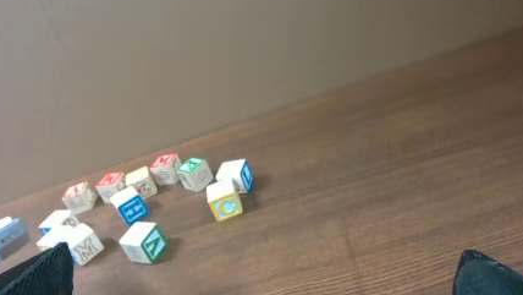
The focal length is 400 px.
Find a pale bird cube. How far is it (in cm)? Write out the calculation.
Position in the image: (223, 195)
Edge pixels: (218, 183), (229, 217)
Size in the image = √((229 - 218)² + (217 - 183)²) = 36 px
True size ≈ 3.8 cm
Depth = focal length × true size / size in the image = 400 × 3.8 / 36 = 42.2 cm
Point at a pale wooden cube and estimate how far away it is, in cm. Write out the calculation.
Position in the image: (196, 174)
Edge pixels: (188, 160), (202, 189)
Size in the image = √((202 - 188)² + (189 - 160)²) = 32 px
True size ≈ 4.0 cm
Depth = focal length × true size / size in the image = 400 × 4.0 / 32 = 50.0 cm
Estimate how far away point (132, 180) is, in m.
0.511
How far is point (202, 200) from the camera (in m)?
0.475
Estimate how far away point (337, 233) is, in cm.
35.5
